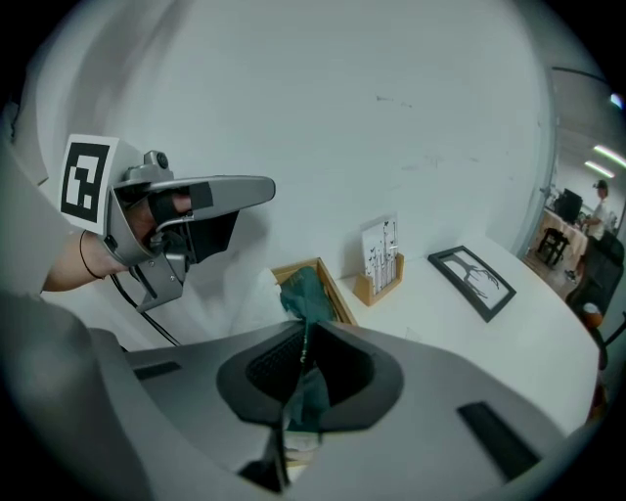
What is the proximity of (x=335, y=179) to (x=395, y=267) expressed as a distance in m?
0.211

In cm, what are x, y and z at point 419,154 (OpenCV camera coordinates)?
(18.0, -16.1, 19.5)

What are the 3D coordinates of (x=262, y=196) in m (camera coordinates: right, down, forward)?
(-0.045, -0.046, 0.121)

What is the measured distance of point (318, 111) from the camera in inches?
5.88

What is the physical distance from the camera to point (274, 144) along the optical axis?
164 millimetres

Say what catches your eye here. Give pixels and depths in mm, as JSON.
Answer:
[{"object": "box", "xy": [338, 296], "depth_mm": 184}, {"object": "closed beak", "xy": [265, 186], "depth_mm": 121}]

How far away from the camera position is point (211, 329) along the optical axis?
28.6 centimetres

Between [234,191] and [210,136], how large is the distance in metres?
0.131

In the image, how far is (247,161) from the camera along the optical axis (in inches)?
6.62

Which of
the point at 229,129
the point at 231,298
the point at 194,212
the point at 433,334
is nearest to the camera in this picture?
the point at 194,212

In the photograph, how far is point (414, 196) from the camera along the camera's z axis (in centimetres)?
23.6

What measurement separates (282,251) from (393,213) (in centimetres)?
21.1

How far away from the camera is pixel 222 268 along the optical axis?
0.235m

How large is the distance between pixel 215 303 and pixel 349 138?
379mm

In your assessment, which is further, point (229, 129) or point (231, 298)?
point (231, 298)

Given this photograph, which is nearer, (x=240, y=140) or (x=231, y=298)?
(x=240, y=140)

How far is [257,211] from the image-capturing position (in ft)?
0.672

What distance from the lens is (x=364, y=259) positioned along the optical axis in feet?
0.776
